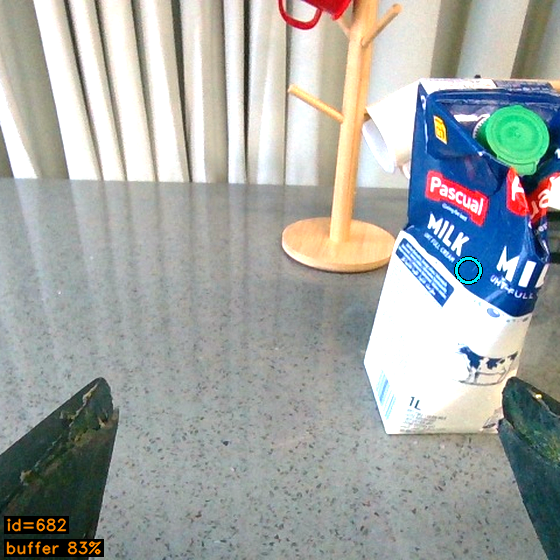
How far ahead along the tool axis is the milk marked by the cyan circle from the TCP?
12.7 centimeters
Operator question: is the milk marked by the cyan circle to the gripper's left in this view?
No
